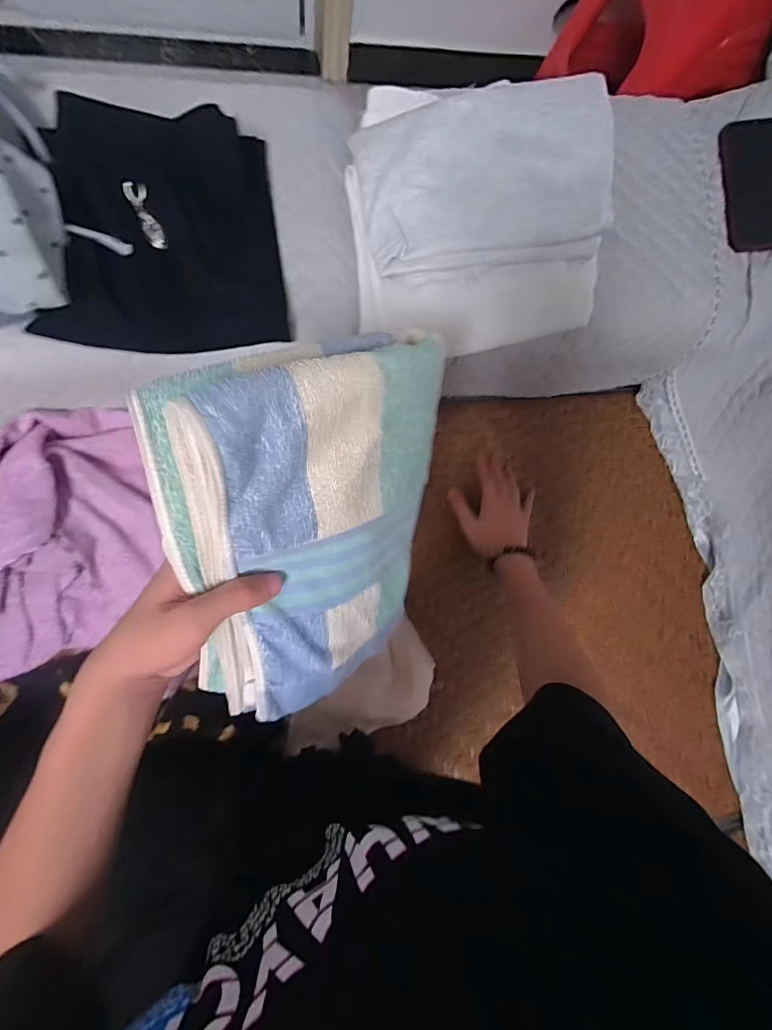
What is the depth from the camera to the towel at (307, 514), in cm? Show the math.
Edges: (276, 350), (276, 721)
Actual span across the line of sight ≈ 24.0 cm
Apparent span = 721 − 350 = 371 px
Focal length ≈ 440 px
Distance = focal length × actual span ÷ apparent span = 440 × 24.0 ÷ 371 = 28.5 cm
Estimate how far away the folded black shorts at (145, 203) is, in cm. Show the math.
Edges: (26, 328), (289, 328)
Actual span across the line of sight ≈ 25.4 cm
Apparent span = 289 − 26 = 263 px
Distance = focal length × actual span ÷ apparent span = 440 × 25.4 ÷ 263 = 42.5 cm
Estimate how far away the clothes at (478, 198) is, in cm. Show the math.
Edges: (482, 87), (482, 352)
Actual span across the line of sight ≈ 27.3 cm
Apparent span = 352 − 87 = 265 px
Distance = focal length × actual span ÷ apparent span = 440 × 27.3 ÷ 265 = 45.3 cm
